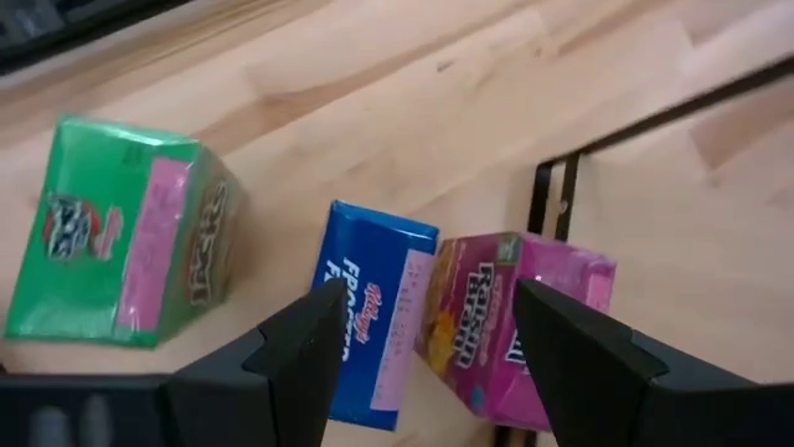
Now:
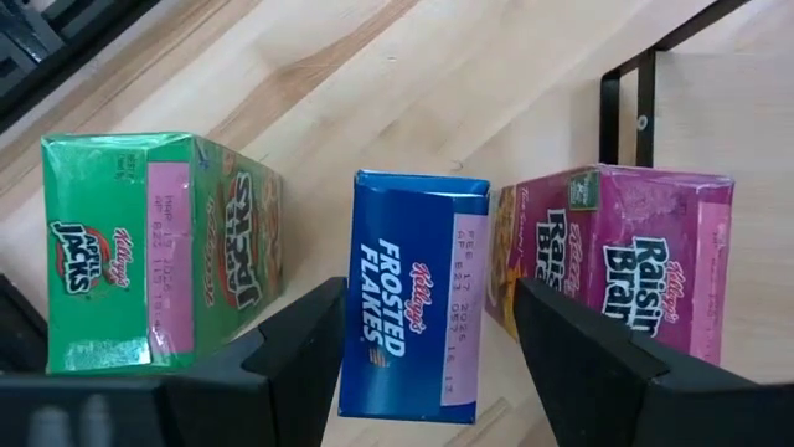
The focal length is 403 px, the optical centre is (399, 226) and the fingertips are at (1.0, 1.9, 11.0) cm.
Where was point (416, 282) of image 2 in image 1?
[368, 299]
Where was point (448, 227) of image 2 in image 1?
[401, 259]
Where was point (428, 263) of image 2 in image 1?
[381, 285]
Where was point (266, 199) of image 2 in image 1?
[232, 209]
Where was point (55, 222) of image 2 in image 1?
[51, 193]
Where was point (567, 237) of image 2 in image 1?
[492, 286]
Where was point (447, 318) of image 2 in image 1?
[388, 333]
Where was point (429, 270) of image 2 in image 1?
[381, 291]
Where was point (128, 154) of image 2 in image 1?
[137, 146]
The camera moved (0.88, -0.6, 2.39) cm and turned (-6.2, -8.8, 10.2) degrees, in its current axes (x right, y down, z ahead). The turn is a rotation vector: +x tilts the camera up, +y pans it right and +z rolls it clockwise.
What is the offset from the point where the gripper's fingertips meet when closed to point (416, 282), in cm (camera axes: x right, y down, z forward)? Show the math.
Same point in image 1: (368, 299)
Lens distortion: small
With the camera's turn undone = (368, 299) rotated by (6.2, 8.8, -10.2) degrees = (439, 254)
Parallax in y = 254 - 282 = -28 px
Pixels from centre = 254 - 226 = 28 px
Depth = (focal length × move down - pixels from centre × move ahead) / parallax = (403 × (-0.6) - 28 × 2.39) / (-28) = (-241.8 - 66.92) / (-28) = -308.72 / (-28) = 11.0 cm
Right of the camera = (x - centre x) × depth / focal length = (416 - 399) × 11.0 / 403 = 0.5 cm
Down from the camera = (y - centre y) × depth / focal length = (282 - 226) × 11.0 / 403 = 1.5 cm
From the fingertips = (right, down, depth) - fingertips = (0.5, 1.5, 11.0) - (1.0, 1.9, 11.0) = (-0.5, -0.4, 0.0) cm
Between the fingers? yes
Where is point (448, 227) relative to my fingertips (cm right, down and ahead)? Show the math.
Same point in image 1: (401, 259)
Lens distortion: small
With the camera's turn undone = (401, 259) rotated by (6.2, 8.8, -10.2) degrees = (465, 209)
Parallax in y = 209 - 227 = -18 px
Pixels from centre = 209 - 226 = -17 px
Depth = (focal length × move down - pixels from centre × move ahead) / parallax = (403 × (-0.6) - (-17) × 2.39) / (-18) = (-241.8 - (-40.63)) / (-18) = -201.17 / (-18) = 11.2 cm
Right of the camera = (x - centre x) × depth / focal length = (448 - 399) × 11.2 / 403 = 1.4 cm
Down from the camera = (y - centre y) × depth / focal length = (227 - 226) × 11.2 / 403 = 0.0 cm
From the fingertips = (right, down, depth) - fingertips = (1.4, 0.0, 11.2) - (1.0, 1.9, 11.0) = (0.4, -1.9, 0.2) cm
Between the fingers? maybe
